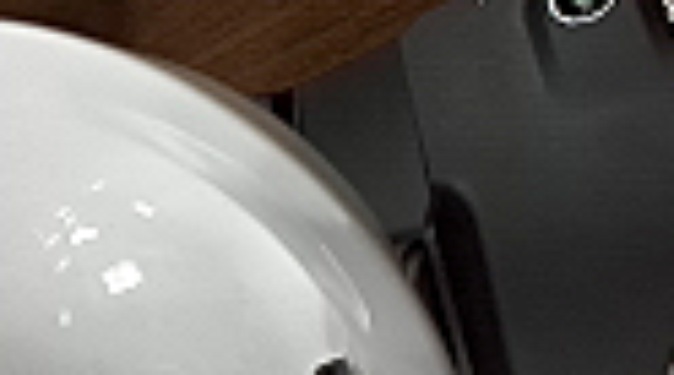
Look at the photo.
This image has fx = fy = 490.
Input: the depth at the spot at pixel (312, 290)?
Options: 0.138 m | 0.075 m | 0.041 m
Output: 0.138 m
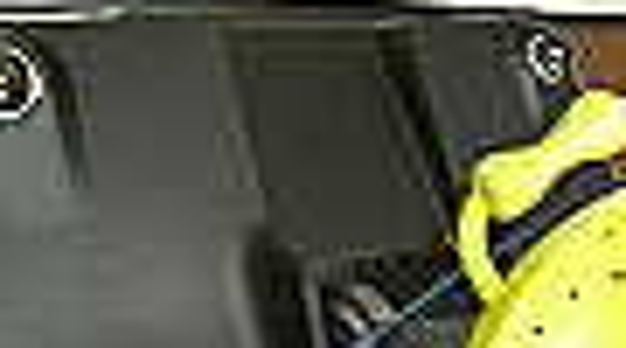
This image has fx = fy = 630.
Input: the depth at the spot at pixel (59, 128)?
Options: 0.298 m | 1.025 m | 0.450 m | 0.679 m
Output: 0.450 m
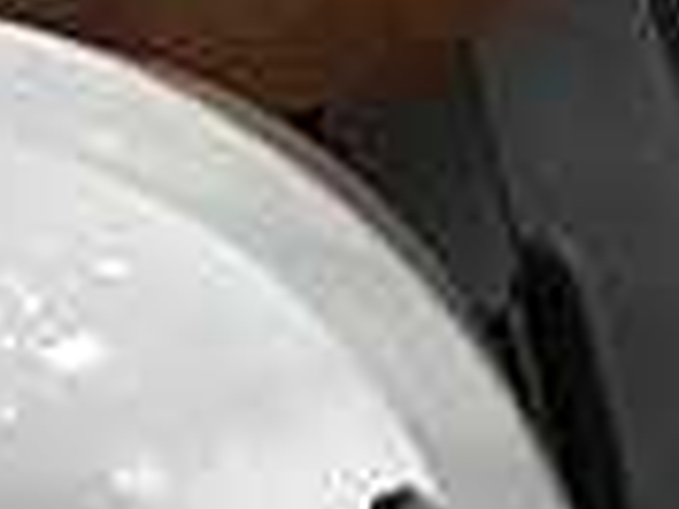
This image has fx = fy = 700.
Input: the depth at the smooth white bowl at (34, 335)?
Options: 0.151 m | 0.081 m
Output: 0.151 m
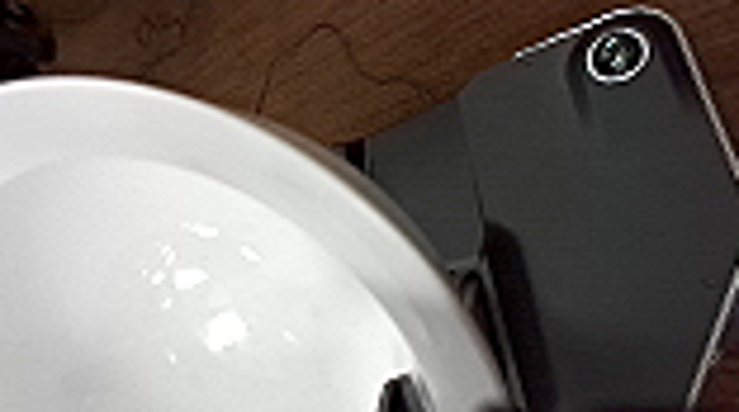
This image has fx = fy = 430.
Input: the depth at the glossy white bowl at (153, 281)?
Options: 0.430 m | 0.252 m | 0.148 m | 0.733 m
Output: 0.148 m
